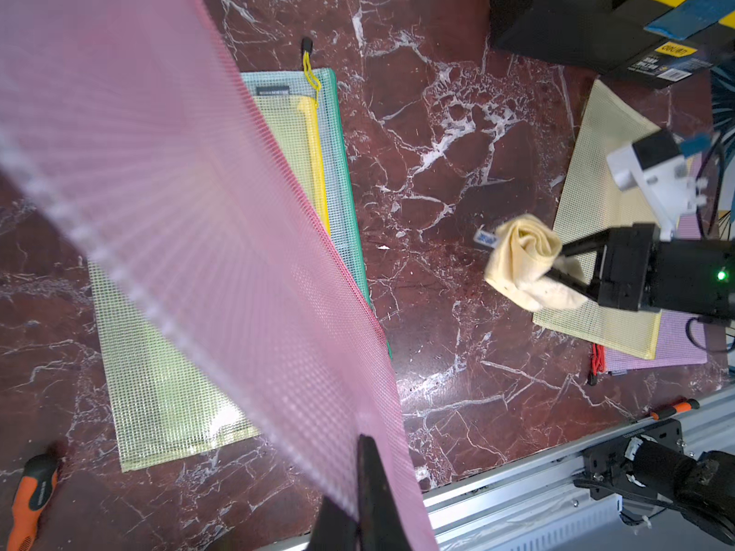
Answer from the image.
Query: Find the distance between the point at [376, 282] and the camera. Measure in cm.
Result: I'd say 37.7cm.
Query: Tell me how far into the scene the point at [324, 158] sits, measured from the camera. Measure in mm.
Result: 356mm from the camera.
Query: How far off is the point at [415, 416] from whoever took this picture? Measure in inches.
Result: Around 15.5in.
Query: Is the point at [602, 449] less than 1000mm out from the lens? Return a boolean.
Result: true
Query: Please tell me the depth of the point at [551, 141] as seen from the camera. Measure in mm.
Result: Roughly 455mm.
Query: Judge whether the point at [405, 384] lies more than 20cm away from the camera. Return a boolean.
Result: true
